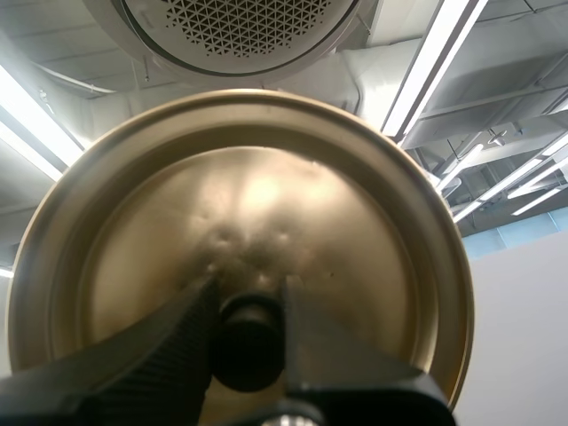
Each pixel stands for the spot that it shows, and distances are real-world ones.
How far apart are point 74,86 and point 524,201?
570.2 cm

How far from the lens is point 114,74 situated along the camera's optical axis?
2.08 meters

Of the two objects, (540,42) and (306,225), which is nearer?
(306,225)

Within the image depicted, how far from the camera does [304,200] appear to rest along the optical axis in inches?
5.69

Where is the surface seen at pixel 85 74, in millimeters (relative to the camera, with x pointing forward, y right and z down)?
(2037, -1221, -824)

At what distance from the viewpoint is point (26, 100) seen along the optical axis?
132.7cm

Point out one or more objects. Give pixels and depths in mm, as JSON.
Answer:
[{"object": "lid", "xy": [265, 205], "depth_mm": 144}]

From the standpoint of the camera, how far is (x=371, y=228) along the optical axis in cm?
14.6

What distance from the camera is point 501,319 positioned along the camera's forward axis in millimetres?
560

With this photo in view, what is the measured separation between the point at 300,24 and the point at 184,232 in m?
0.86

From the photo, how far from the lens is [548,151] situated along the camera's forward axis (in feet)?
12.29

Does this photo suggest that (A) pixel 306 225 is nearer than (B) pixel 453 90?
Yes

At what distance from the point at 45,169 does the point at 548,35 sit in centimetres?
295.3

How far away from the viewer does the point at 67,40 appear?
1826mm

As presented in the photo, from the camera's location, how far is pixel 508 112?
2.64 m

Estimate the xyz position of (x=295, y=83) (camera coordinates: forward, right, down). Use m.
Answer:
(1.990, 0.033, -0.741)

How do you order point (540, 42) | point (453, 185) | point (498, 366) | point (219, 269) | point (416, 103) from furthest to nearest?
1. point (453, 185)
2. point (540, 42)
3. point (416, 103)
4. point (498, 366)
5. point (219, 269)

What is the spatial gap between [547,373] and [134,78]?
2390 millimetres
